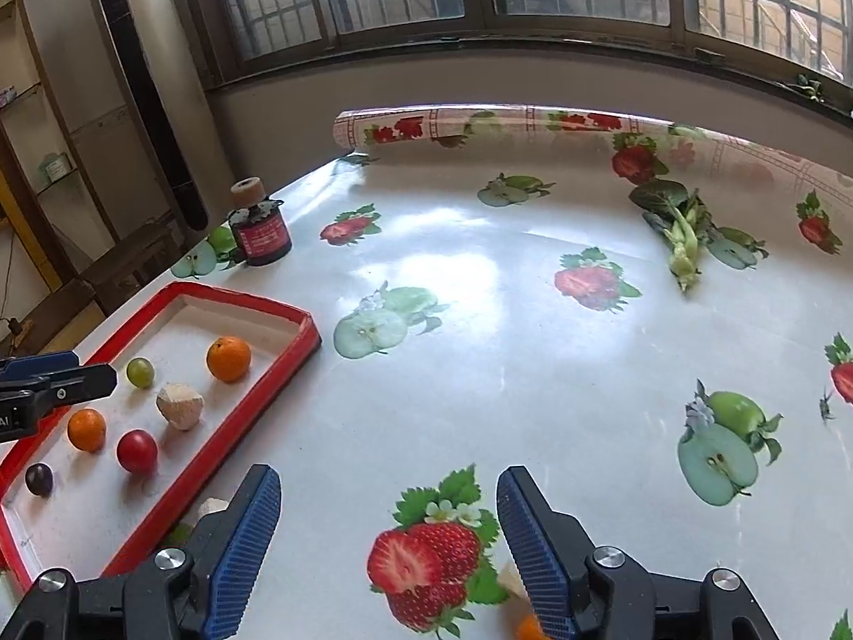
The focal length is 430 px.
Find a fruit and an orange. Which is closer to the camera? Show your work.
Fruit: pixel (400, 563), depth ≈ 20.4 cm
Orange: pixel (228, 357), depth ≈ 30.6 cm
Depths: 20.4 < 30.6
Closer to the camera: fruit
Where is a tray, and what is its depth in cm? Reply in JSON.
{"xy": [103, 516], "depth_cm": 25.0}
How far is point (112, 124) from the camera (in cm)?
153.9
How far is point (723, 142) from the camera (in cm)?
34.6
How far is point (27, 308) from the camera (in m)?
1.541
